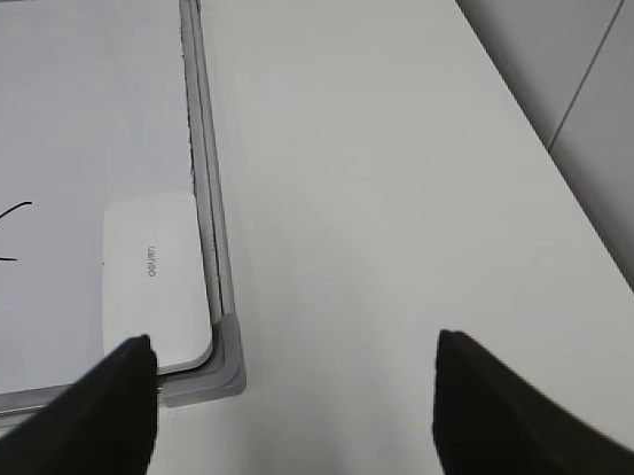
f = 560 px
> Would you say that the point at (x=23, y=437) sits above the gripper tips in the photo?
no
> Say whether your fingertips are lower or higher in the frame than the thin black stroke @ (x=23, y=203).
lower
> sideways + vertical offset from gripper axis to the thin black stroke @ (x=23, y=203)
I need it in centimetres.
left: 19.3 centimetres, down: 6.5 centimetres
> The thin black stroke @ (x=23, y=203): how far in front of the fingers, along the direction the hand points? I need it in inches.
around 11.8 inches
